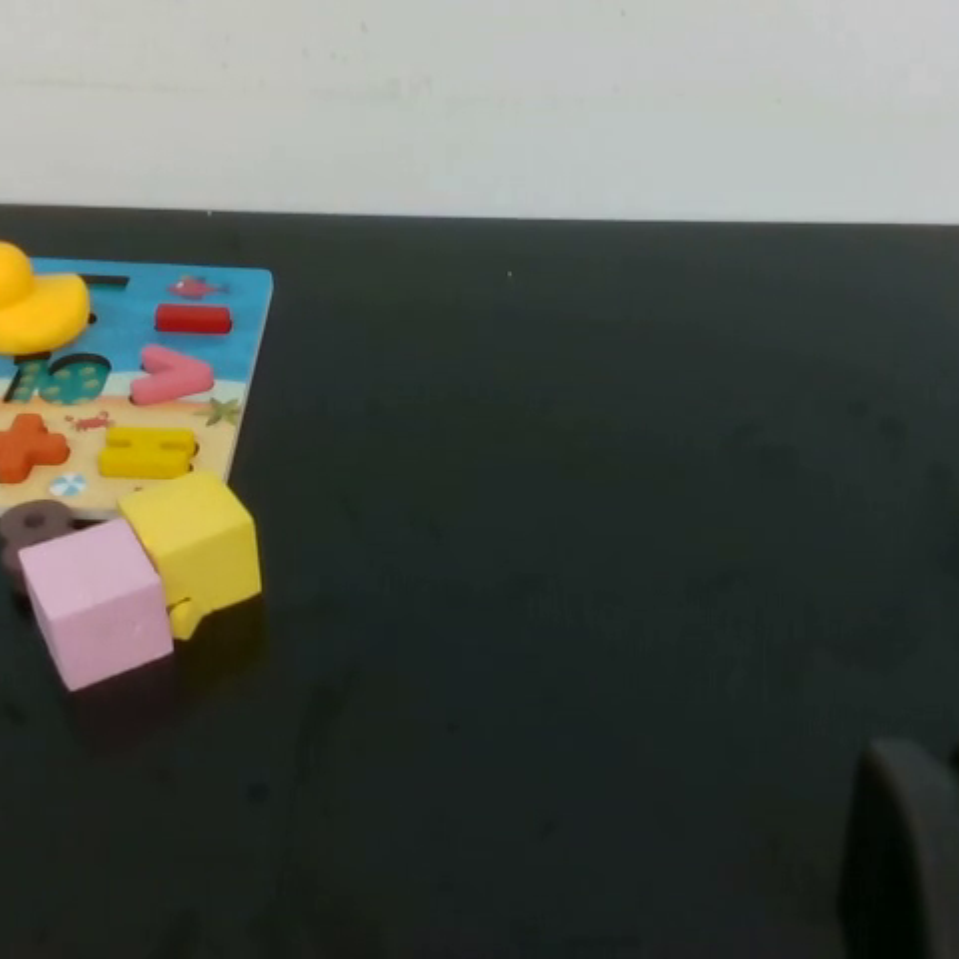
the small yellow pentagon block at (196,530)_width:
3 cm
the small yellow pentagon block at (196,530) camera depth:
39 cm
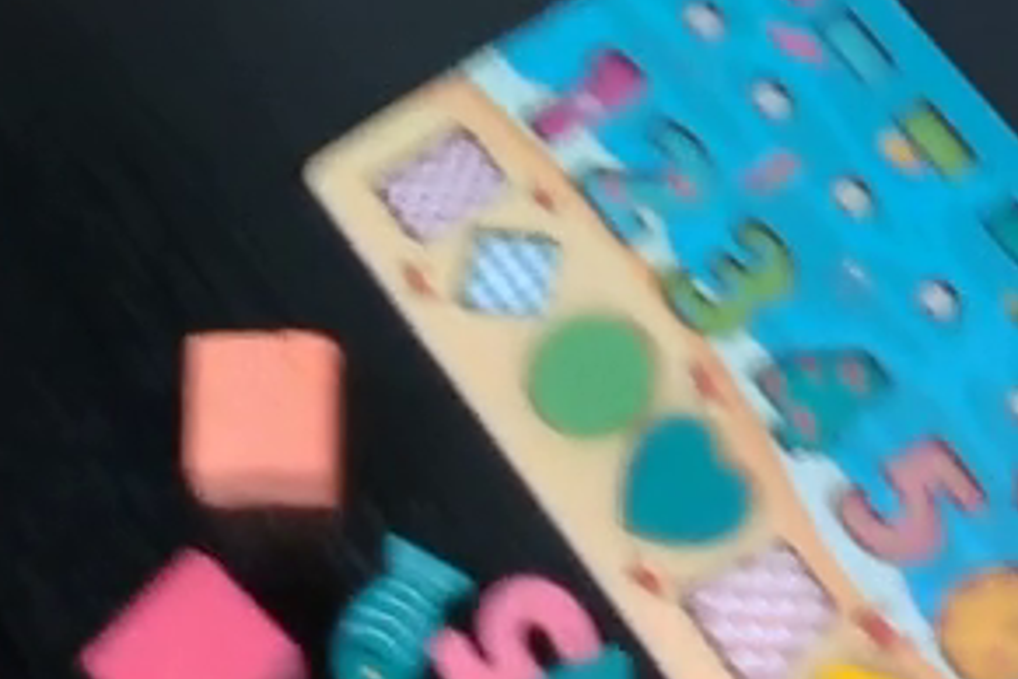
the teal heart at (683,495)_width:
3 cm
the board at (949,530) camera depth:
57 cm
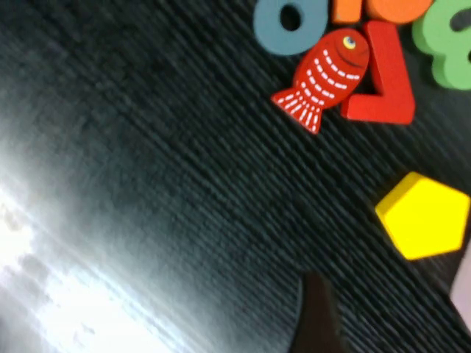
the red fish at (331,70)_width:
2 cm
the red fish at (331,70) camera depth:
17 cm
